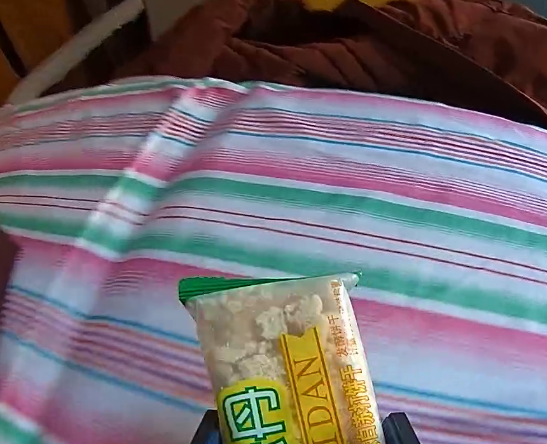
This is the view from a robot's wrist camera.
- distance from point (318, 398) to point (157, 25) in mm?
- 985mm
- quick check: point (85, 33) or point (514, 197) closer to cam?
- point (514, 197)
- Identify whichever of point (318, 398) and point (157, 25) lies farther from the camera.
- point (157, 25)
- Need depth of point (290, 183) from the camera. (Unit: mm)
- 233mm
